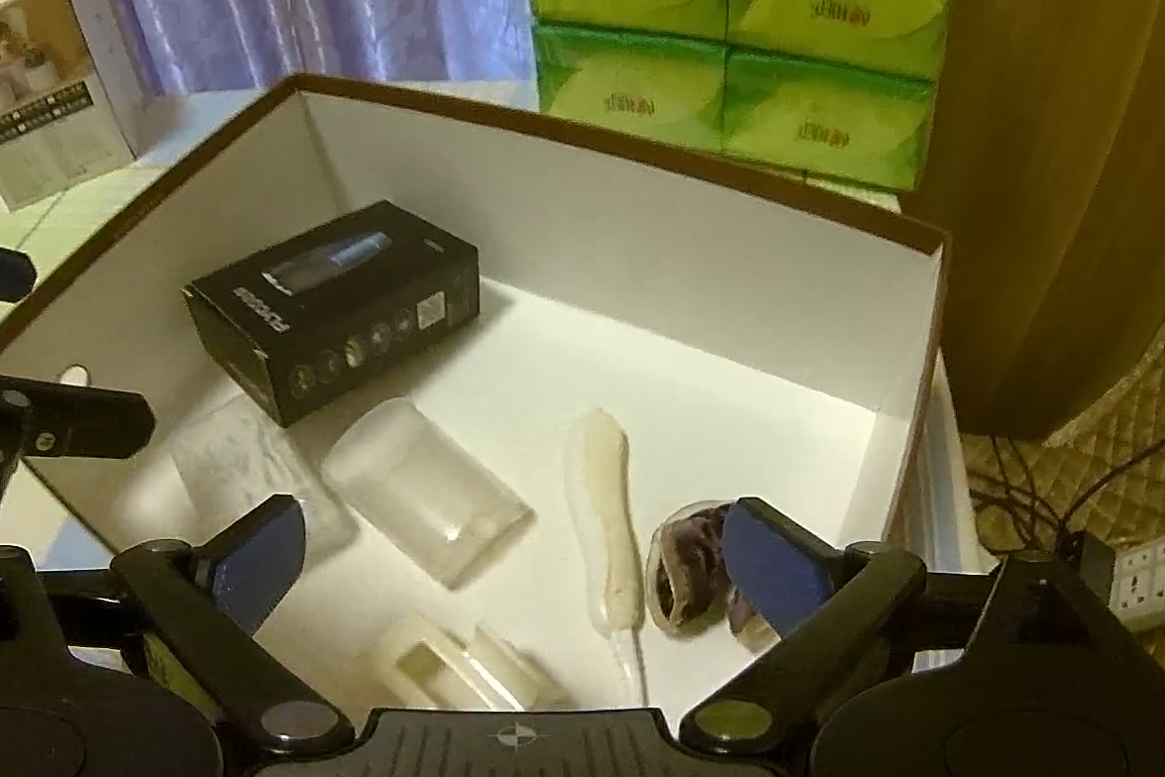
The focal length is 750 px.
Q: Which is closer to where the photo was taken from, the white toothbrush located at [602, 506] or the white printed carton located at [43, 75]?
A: white toothbrush
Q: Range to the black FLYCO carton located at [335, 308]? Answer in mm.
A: 328
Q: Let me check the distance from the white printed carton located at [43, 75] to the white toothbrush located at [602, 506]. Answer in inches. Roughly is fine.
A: 20
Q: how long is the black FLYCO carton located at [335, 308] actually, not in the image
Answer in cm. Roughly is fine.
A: 13
